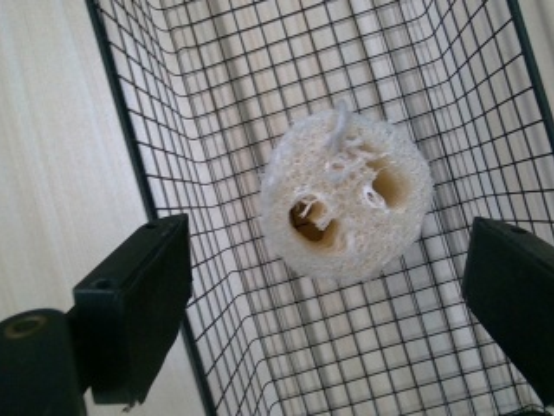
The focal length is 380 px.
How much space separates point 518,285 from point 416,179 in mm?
58

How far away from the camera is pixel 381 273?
0.210 metres

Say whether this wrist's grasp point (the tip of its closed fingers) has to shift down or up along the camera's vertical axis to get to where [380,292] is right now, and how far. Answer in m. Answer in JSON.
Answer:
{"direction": "down", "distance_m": 0.039}

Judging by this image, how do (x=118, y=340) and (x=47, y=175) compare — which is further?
(x=47, y=175)

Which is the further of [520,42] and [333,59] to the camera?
[333,59]

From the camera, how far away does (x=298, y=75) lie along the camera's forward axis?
0.697ft

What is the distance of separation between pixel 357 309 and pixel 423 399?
0.063m

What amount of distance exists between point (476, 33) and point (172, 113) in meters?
0.177

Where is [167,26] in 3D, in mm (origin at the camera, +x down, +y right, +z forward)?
(-106, -64, 221)

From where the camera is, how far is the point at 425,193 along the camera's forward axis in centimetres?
13.0

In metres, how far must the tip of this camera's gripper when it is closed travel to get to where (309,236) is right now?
0.026

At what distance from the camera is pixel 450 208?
20.5cm

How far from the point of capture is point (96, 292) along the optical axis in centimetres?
6.4

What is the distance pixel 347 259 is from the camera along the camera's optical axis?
0.136 meters

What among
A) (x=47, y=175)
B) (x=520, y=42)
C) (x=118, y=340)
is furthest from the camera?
(x=47, y=175)

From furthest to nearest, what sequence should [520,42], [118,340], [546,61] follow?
1. [546,61]
2. [520,42]
3. [118,340]

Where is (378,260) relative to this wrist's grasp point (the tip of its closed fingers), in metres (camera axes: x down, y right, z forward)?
(0.011, 0.024, 0.024)

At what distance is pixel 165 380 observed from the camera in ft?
0.735

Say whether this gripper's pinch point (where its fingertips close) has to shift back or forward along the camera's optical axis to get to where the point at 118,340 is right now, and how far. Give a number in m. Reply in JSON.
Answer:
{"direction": "back", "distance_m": 0.046}

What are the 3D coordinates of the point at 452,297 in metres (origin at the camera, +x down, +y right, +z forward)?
(0.050, 0.098, 0.206)

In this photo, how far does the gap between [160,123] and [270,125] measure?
0.207 feet

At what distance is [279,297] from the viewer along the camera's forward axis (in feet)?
0.709

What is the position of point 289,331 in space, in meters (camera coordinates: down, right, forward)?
(0.071, 0.008, 0.216)

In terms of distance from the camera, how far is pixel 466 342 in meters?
0.206

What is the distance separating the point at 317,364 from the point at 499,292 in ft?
0.498

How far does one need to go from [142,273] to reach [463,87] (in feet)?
0.627

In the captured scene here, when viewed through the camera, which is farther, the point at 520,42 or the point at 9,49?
the point at 9,49
